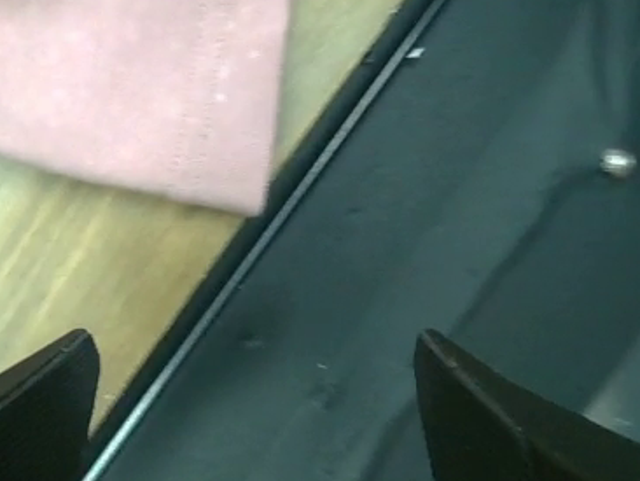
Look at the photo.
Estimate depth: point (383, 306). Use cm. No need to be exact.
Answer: I'd say 22 centimeters.
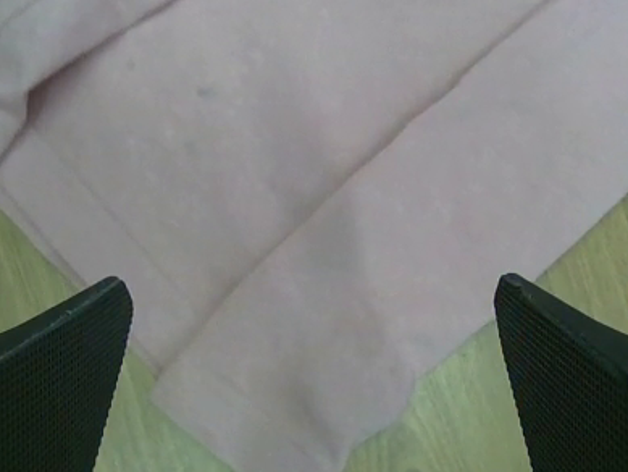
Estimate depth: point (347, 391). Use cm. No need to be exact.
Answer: I'd say 27 centimeters.
